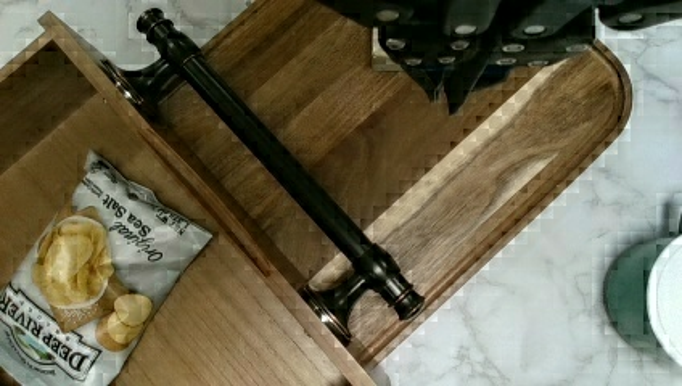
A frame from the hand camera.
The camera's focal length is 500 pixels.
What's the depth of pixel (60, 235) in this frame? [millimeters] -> around 368 mm
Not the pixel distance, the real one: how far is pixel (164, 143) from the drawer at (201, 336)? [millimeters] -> around 158 mm
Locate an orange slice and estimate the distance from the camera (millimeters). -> I don't see the orange slice anywhere in the frame.
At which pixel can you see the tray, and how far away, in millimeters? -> (499, 177), 426 mm
